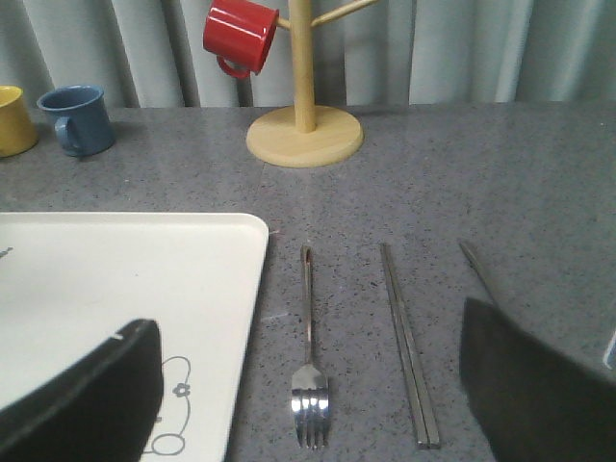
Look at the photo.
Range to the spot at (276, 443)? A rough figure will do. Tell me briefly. I'd estimate 297mm.
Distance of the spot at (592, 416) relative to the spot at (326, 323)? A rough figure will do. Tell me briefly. 305mm or so.
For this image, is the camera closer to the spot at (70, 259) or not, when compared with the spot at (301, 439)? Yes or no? No.
